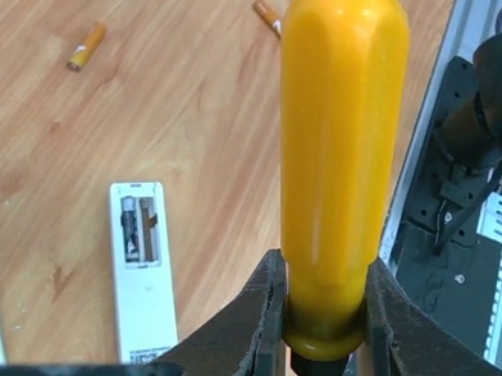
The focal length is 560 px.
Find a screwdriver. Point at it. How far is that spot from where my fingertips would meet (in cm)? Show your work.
Where the fingertips would meet: pixel (324, 263), depth ≈ 14.9 cm
Screwdriver: pixel (345, 19), depth ≈ 6.9 cm
Forward = object depth - fingertip depth = 6.9 - 14.9 = -8.0 cm
Right of the fingertips ≈ 0.3 cm
Down from the fingertips ≈ -4.0 cm
Distance = sqrt(forward^2 + right^2 + down^2) = sqrt((-8.0)^2 + 0.3^2 + (-4.0)^2) = 8.9 cm
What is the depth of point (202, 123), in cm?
44.0
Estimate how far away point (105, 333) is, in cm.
35.9
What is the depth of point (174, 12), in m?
0.47
